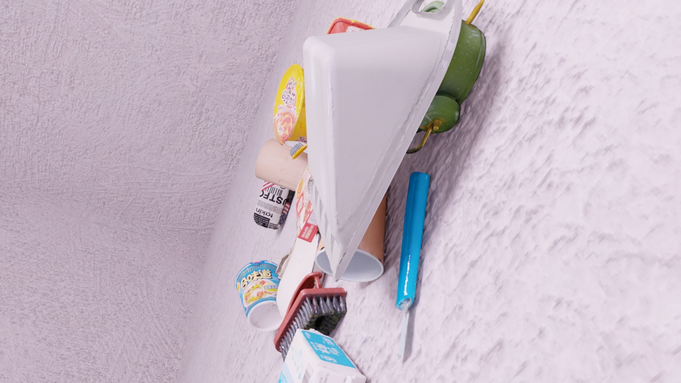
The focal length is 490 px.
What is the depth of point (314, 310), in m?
0.630
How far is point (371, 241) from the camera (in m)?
0.539
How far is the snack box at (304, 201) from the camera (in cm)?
77.8
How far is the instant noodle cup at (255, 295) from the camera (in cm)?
90.5
